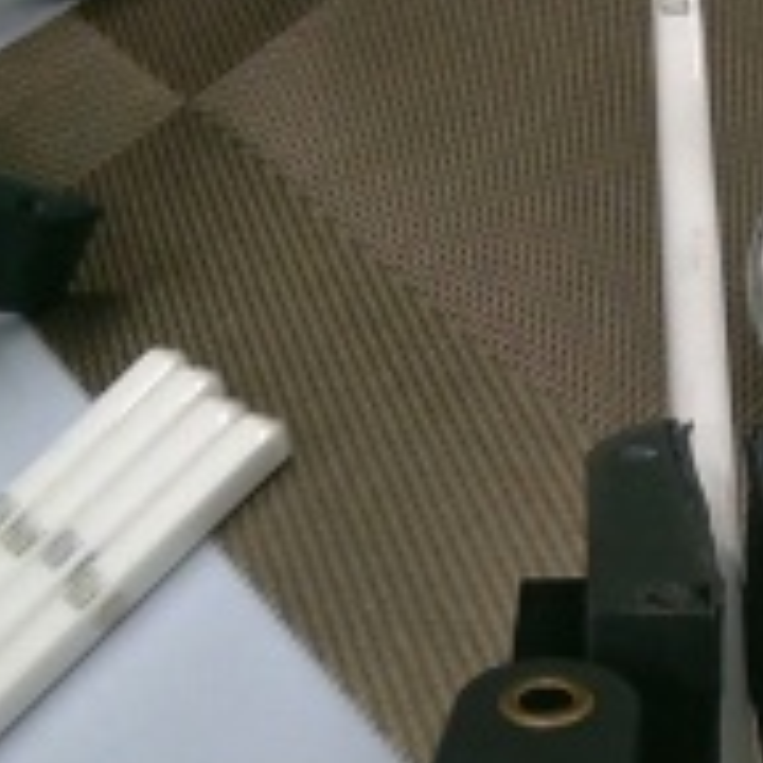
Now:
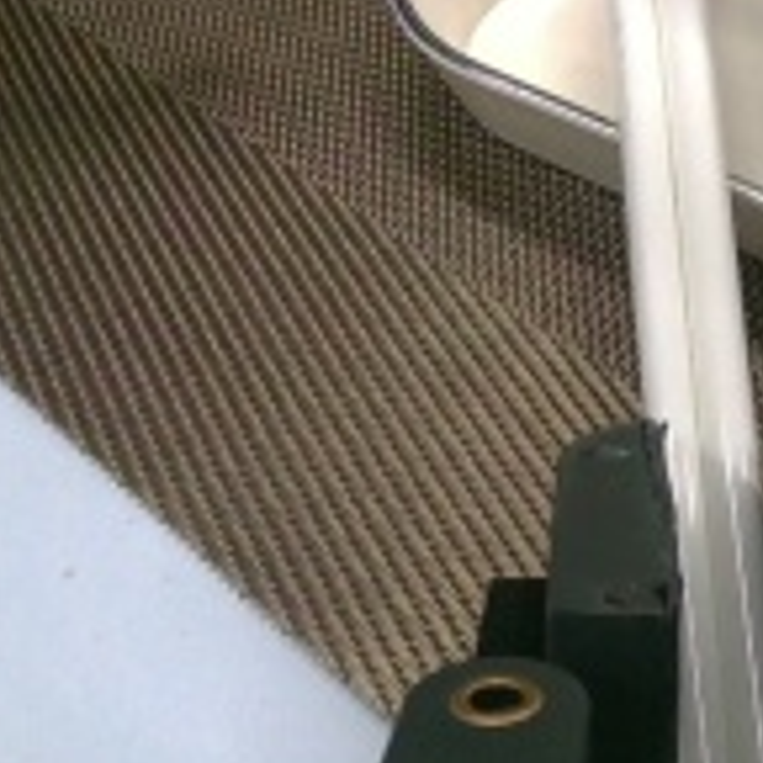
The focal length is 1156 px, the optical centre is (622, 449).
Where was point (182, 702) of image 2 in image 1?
out of view
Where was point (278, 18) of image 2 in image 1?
[611, 280]
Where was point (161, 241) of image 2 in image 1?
[509, 556]
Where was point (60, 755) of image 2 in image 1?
out of view
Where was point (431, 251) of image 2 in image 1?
out of view
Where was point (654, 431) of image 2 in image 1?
on the gripper
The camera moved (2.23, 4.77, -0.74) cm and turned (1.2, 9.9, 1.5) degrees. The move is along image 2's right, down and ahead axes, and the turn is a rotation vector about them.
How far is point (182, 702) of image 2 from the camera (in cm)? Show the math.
Match in image 1: out of view, so can't triangulate
Estimated depth ≈ 12.3 cm
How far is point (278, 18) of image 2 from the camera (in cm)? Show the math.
Match in image 1: (611, 280)
Lens distortion: small
With the camera's turn undone = (611, 280) rotated by (-1.2, -9.9, -1.5) degrees = (405, 305)
Parallax in y = 305 − 18 = 287 px
Pixels from centre = 305 − 449 = -144 px
Depth = (focal length × move down − pixels from centre × move ahead) ÷ parallax = (1156 × 4.77 − (-144) × (-0.74)) ÷ 287 = (5514.12 − 106.56) ÷ 287 = 5407.56 ÷ 287 = 18.8 cm
